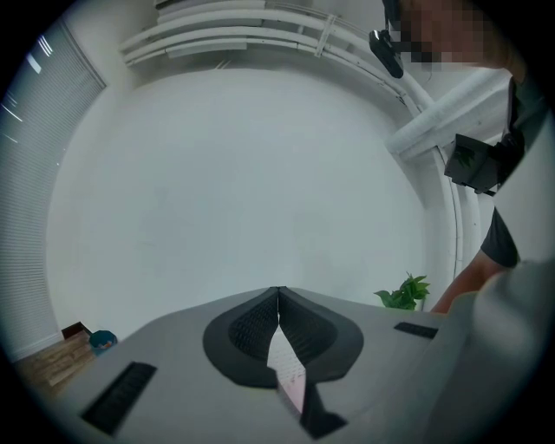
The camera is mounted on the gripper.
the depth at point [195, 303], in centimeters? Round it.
Close to 54 cm.

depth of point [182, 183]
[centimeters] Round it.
Somewhere near 59 cm.

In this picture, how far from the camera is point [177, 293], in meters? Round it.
It's 0.52 m away.

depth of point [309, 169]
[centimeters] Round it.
It's about 70 cm away.

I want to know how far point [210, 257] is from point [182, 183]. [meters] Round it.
0.41 m or so.

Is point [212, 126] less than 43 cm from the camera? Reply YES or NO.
NO

